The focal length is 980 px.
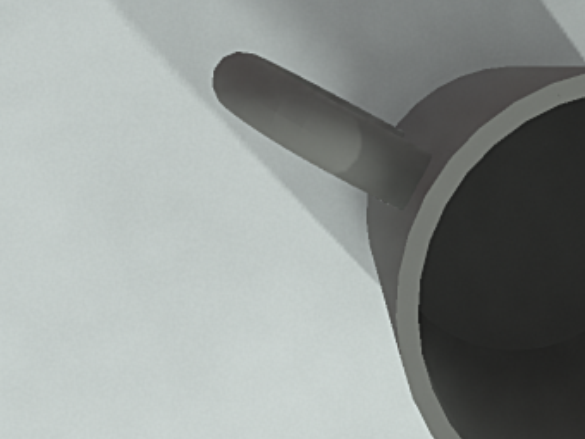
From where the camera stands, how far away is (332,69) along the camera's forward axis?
0.709 ft

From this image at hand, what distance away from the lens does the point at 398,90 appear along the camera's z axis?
21.6 cm

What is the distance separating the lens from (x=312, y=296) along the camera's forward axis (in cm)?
22.4

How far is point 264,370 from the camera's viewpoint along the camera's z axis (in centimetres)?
22.7

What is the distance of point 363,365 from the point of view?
0.226 meters

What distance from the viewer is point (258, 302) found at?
8.85 inches

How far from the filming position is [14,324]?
22.7 cm

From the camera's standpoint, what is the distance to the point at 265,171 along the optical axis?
0.220m
